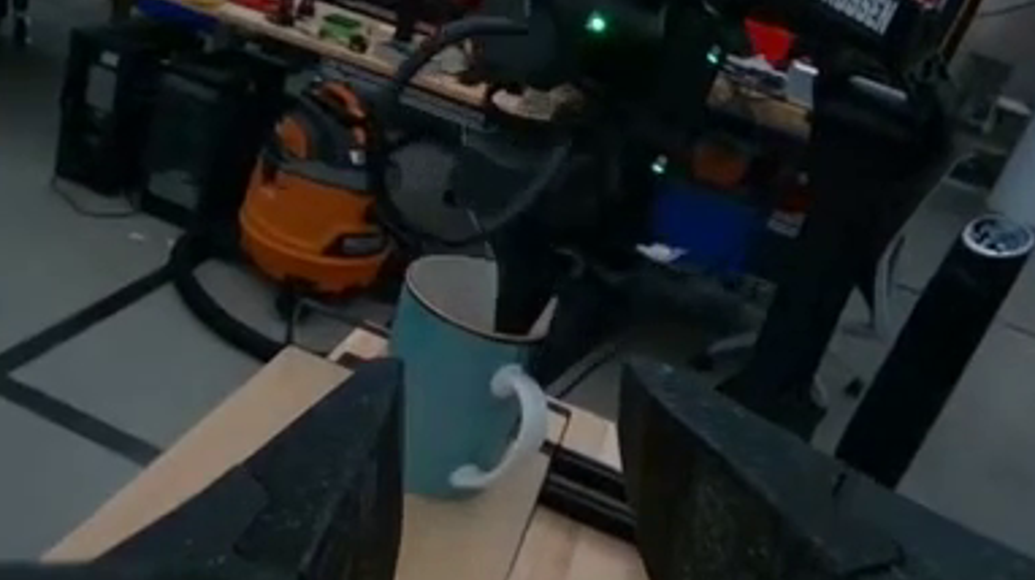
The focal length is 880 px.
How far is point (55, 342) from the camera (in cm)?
222.0
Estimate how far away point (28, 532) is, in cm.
165.1
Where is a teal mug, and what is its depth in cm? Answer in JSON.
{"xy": [475, 397], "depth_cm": 46.3}
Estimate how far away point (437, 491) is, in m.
0.502
